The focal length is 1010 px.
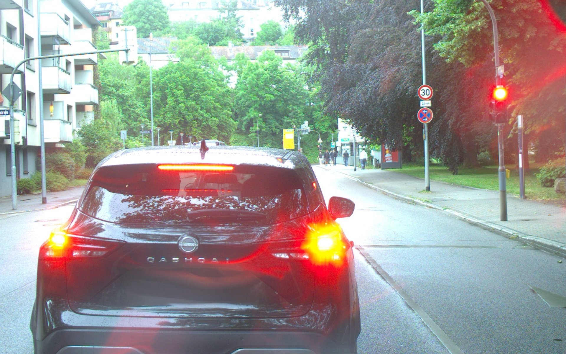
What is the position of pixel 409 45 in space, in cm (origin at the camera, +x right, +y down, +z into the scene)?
(607, -598, 4758)

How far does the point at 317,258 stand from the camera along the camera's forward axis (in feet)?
17.2

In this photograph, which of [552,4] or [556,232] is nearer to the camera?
[556,232]

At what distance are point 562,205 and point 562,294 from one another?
16612 millimetres

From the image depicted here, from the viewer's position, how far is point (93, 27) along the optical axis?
222 feet

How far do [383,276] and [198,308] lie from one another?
8.48m

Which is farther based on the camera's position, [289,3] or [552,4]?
[289,3]

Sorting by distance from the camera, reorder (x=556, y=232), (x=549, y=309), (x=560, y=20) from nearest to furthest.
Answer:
(x=549, y=309)
(x=556, y=232)
(x=560, y=20)

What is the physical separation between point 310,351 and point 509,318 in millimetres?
5354

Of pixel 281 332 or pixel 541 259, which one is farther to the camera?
pixel 541 259

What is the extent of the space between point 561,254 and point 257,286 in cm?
1245

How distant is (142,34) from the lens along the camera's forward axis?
3551cm

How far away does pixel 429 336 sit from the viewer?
896cm

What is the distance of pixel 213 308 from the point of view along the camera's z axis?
5.12m

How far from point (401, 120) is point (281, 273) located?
5224cm

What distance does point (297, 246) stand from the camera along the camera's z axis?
5182 mm

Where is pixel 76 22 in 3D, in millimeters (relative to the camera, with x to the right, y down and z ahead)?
(-11398, -8324, 56234)

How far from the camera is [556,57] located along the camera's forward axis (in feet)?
112

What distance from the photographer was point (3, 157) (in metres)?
43.2

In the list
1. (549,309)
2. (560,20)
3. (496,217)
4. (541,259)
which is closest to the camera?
(549,309)

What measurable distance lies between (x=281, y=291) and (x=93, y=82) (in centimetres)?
6412

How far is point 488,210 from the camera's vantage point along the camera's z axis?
1070 inches

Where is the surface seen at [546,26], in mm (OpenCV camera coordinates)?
(8626, -4732, 32879)
